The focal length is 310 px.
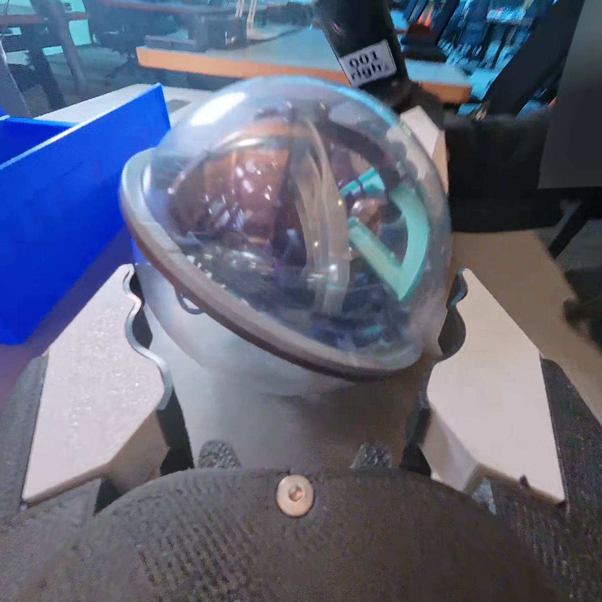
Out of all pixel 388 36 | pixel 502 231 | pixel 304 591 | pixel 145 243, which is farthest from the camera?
pixel 502 231

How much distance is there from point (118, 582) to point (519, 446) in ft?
0.234

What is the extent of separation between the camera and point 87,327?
3.50 inches

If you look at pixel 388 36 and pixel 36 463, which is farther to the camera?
pixel 388 36

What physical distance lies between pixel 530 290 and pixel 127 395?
0.322 metres

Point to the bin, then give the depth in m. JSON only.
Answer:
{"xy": [21, 218], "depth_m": 0.183}

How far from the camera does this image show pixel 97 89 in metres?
3.061

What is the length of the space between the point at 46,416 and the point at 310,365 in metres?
0.063

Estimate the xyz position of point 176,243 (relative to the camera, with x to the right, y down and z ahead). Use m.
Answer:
(-0.038, -0.018, 0.093)

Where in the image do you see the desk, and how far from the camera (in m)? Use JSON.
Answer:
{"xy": [507, 274], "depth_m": 0.290}

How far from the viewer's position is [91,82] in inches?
125.20

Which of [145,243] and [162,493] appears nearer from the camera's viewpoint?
[162,493]

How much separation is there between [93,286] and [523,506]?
11.17 inches

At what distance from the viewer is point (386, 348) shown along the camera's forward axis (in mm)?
109

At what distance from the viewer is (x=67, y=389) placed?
72 millimetres

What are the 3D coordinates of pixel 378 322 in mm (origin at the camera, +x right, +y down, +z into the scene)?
(26, 7, 107)

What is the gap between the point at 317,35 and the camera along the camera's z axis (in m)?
1.136

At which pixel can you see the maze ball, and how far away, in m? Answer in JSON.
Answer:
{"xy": [287, 226], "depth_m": 0.101}

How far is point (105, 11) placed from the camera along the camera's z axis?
2.836m

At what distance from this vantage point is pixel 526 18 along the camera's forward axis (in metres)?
4.446
